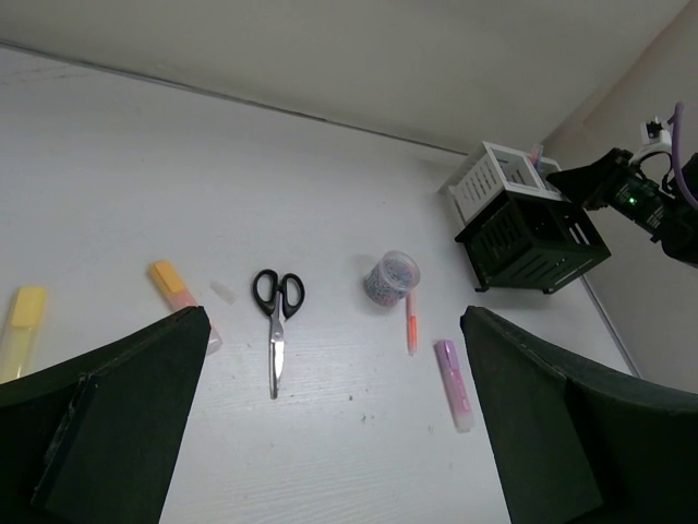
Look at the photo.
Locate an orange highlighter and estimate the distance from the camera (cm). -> x=175, y=286, 45.7 centimetres
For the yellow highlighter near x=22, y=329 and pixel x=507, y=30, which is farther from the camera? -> pixel x=507, y=30
